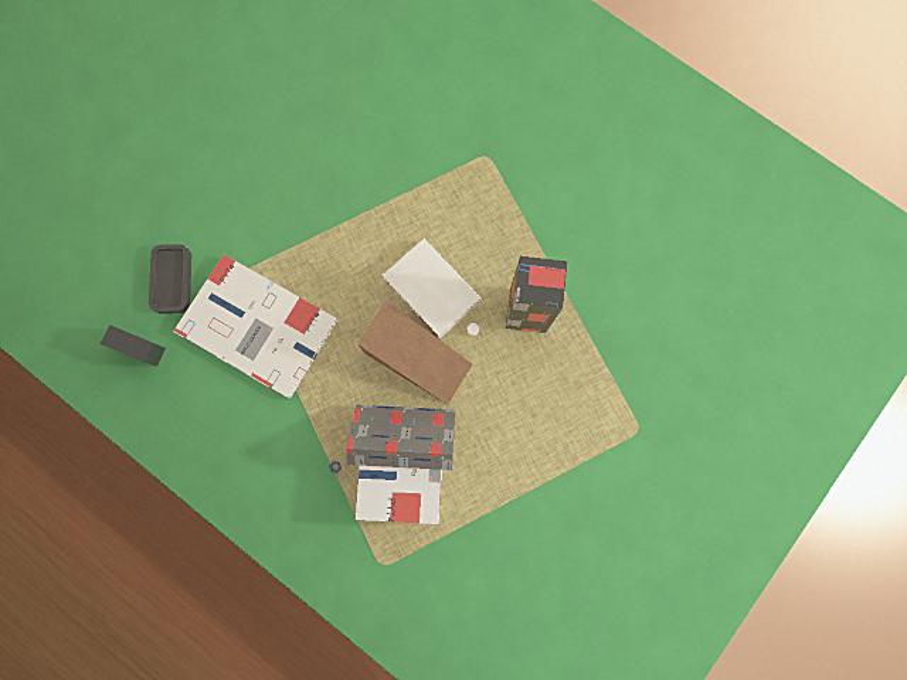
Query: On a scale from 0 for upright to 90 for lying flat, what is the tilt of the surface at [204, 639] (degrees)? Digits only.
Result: 0
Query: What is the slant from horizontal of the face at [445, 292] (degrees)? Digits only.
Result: 0
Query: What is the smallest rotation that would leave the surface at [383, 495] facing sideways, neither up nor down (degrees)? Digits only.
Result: 90
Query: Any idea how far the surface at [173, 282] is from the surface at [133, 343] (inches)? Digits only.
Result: 5
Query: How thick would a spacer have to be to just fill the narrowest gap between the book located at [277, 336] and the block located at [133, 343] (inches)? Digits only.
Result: 1
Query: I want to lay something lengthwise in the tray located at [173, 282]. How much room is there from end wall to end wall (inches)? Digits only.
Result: 4
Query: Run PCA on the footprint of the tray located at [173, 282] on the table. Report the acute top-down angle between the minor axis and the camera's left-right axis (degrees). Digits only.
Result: 1
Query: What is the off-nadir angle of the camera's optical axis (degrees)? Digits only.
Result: 10
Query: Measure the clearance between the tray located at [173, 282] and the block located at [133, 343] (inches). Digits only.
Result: 2
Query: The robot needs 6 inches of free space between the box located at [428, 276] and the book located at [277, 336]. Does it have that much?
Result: No
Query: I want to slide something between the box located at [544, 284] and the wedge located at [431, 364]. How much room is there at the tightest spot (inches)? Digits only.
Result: 3
